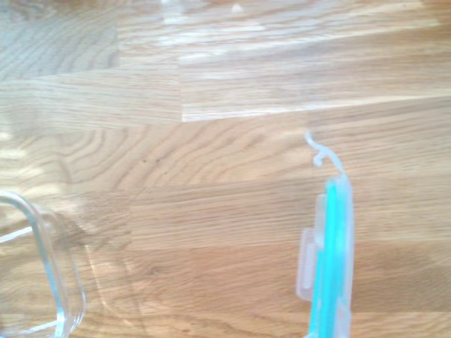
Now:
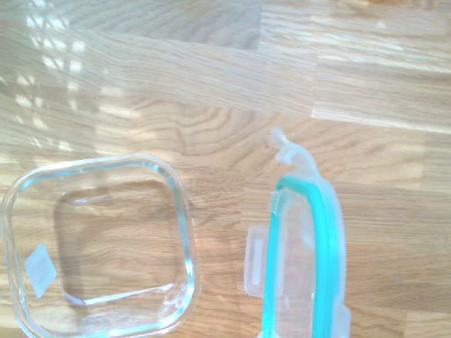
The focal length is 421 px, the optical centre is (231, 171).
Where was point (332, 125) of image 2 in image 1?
[205, 125]
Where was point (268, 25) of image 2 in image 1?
[125, 39]
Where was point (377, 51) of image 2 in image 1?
[238, 37]
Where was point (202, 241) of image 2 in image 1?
[99, 266]
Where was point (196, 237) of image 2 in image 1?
[92, 264]
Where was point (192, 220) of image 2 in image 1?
[86, 247]
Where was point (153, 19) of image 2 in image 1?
[23, 62]
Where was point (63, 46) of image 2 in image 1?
out of view
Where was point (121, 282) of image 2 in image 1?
[34, 316]
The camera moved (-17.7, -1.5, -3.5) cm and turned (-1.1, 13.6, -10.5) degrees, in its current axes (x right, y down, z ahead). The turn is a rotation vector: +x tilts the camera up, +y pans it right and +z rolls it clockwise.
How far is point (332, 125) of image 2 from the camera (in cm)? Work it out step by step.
In image 1: (205, 125)
Lens distortion: small
Corrected for the turn = (205, 125) rotated by (1.1, -13.6, 10.5) degrees = (112, 101)
Parallax in x = 112 - 332 = -220 px
Pixels from centre = 112 - 231 = -119 px
Depth = (focal length × move right - pixels from centre × move ahead) / parallax = (421 × (-17.7) - (-119) × (-3.5)) / (-220) = (-7451.7 - 416.5) / (-220) = -7868.2 / (-220) = 35.8 cm
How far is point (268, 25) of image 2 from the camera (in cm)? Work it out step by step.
In image 1: (125, 39)
Lens distortion: small
Corrected for the turn = (125, 39) rotated by (1.1, -13.6, 10.5) degrees = (40, -10)
Parallax in x = 40 - 268 = -228 px
Pixels from centre = 40 - 231 = -191 px
Depth = (focal length × move right - pixels from centre × move ahead) / parallax = (421 × (-17.7) - (-191) × (-3.5)) / (-228) = (-7451.7 - 668.5) / (-228) = -8120.2 / (-228) = 35.6 cm
